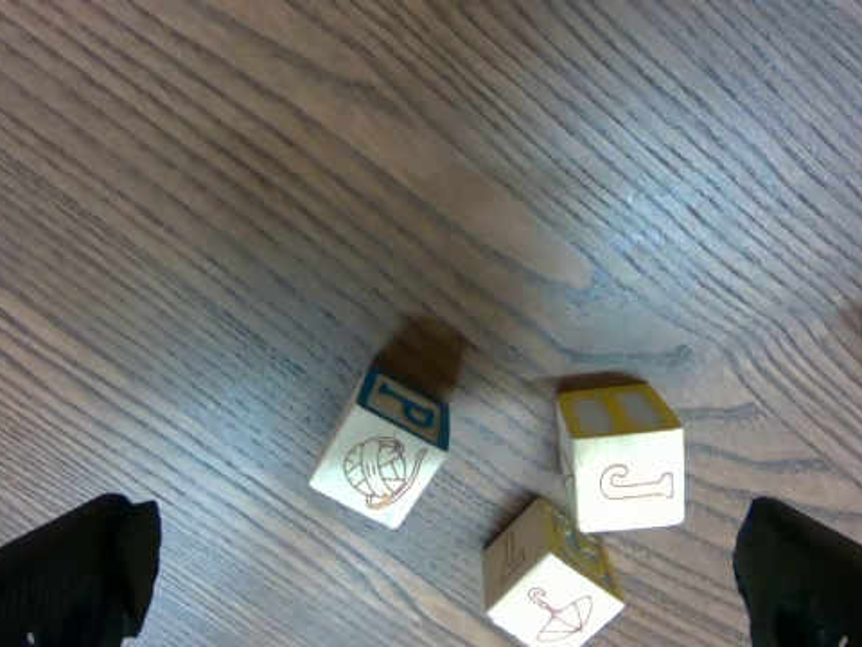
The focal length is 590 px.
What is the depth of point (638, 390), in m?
0.179
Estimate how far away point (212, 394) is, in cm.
19.4
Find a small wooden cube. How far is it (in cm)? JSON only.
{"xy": [552, 583], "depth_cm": 17.3}
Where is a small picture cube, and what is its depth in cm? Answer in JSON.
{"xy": [383, 452], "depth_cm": 16.2}
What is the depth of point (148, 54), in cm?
16.3
